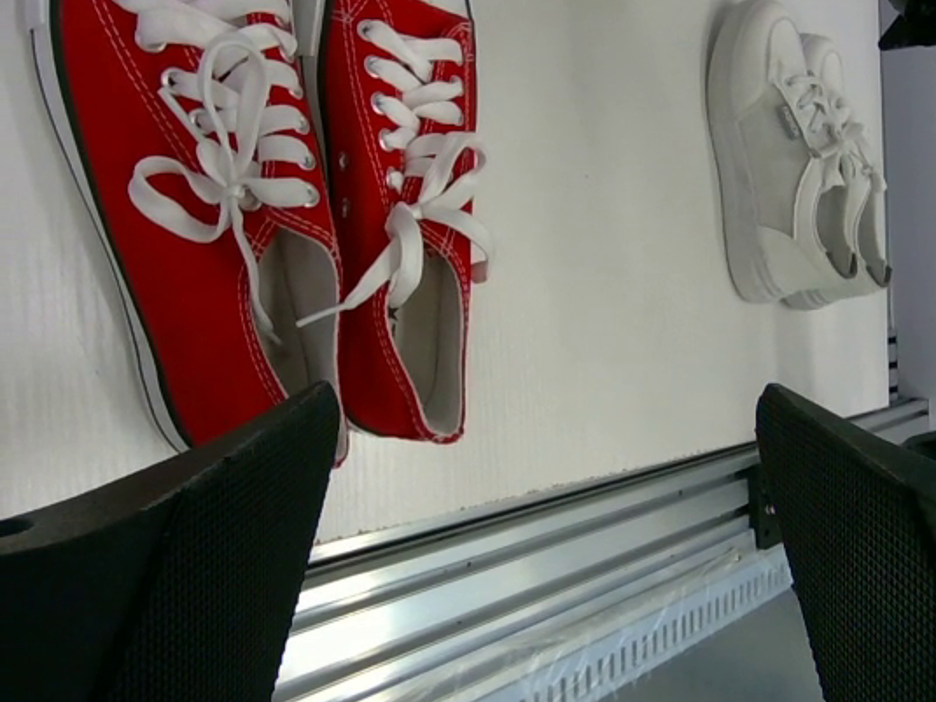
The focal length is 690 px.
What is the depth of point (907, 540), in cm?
8.8
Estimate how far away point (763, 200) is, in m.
0.526
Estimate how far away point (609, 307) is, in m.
0.457
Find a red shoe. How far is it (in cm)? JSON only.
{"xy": [161, 11], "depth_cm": 23.3}
